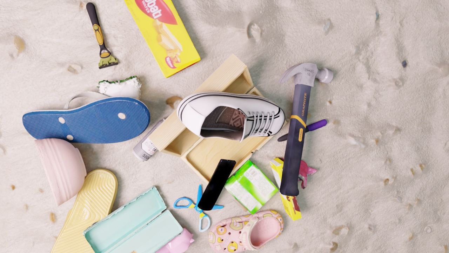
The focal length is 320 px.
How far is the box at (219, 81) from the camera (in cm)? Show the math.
Opposite edges: (158, 150), (245, 65)
Real span across the view ~ 28.3 cm
Span in the image = sqrt((245 - 158)**2 + (150 - 65)**2) = 122 px
Depth = focal length * real span / span in the image = 320 * 28.3 / 122 = 74.2 cm
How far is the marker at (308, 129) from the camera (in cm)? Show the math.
Opposite edges: (277, 141), (327, 121)
Real span across the view ~ 13.5 cm
Span in the image = sqrt((327 - 277)**2 + (141 - 121)**2) = 54 px
Depth = focal length * real span / span in the image = 320 * 13.5 / 54 = 80.0 cm
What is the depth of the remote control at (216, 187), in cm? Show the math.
Opposite edges: (229, 159), (203, 210)
Real span across the view ~ 13.4 cm
Span in the image = sqrt((229 - 203)**2 + (210 - 159)**2) = 57 px
Depth = focal length * real span / span in the image = 320 * 13.4 / 57 = 75.2 cm
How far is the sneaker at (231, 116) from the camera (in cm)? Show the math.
Opposite edges: (177, 111), (285, 120)
Real span across the view ~ 21.6 cm
Span in the image = sqrt((285 - 177)**2 + (120 - 111)**2) = 108 px
Depth = focal length * real span / span in the image = 320 * 21.6 / 108 = 64.0 cm
